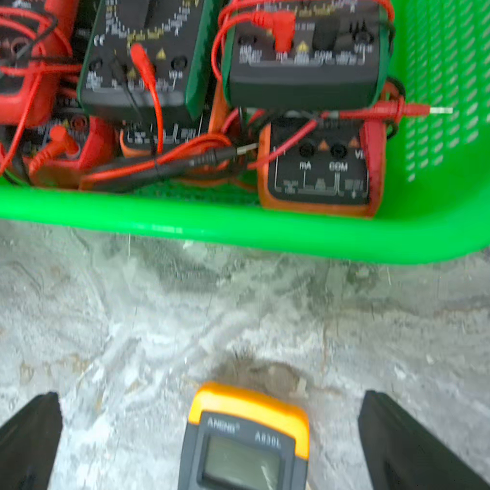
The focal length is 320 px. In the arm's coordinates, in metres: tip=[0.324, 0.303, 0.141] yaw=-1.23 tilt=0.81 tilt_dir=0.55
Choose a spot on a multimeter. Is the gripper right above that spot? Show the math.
Multimeter: pixel (246, 439)
Spot straight below the gripper: (256, 376)
Offset right in the image ≈ -0.004 m
Offset up in the image ≈ -0.027 m
Image right, in the arm's axes = (cos(yaw), sin(yaw)) = (cos(-1.23), sin(-1.23)) = (0.334, -0.942)
Image up, in the arm's axes = (-sin(yaw), cos(yaw)) = (0.942, 0.334)
Move = offset right * image right + offset up * image up = -0.004 * (0.334, -0.942) + (-0.027) * (0.942, 0.334) = (-0.027, -0.005) m
New position = tip + move = (0.324, 0.303) + (-0.027, -0.005) = (0.297, 0.298) m
Length of the move = sqrt((-0.027)^2 + (-0.005)^2) = 0.027 m
Lined up (within 0.02 m)? 0.027 >= 0.02, so no
